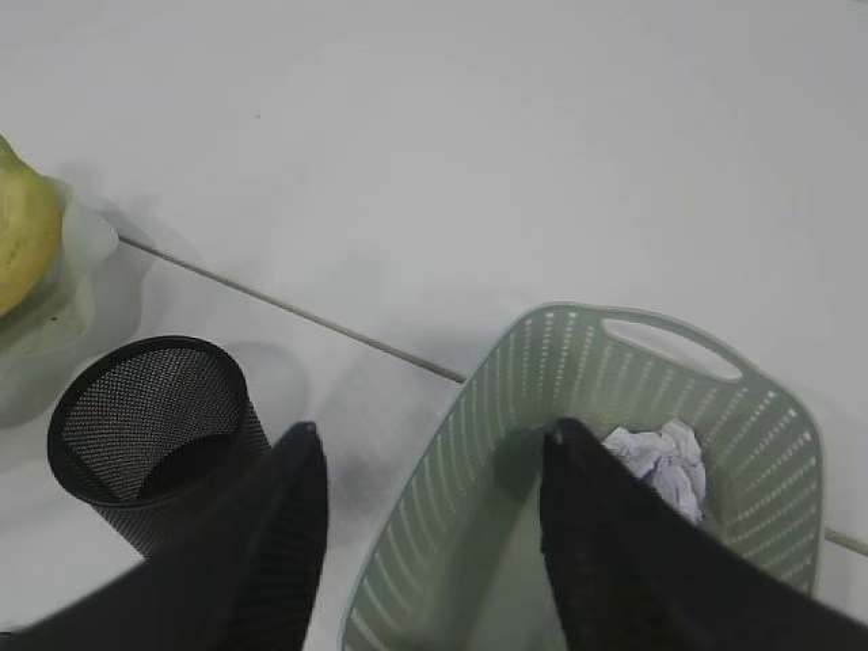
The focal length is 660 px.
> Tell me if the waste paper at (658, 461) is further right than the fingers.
Yes.
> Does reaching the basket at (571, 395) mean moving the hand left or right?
Right.
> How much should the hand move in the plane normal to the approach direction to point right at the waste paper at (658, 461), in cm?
Right 12.1 centimeters, down 14.7 centimeters.
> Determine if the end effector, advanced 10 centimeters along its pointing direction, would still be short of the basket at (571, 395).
Yes.
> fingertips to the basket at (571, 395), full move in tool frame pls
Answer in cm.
Right 8.5 centimeters, down 13.6 centimeters, forward 22.5 centimeters.
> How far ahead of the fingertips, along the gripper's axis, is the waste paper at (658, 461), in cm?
17.8 centimeters.
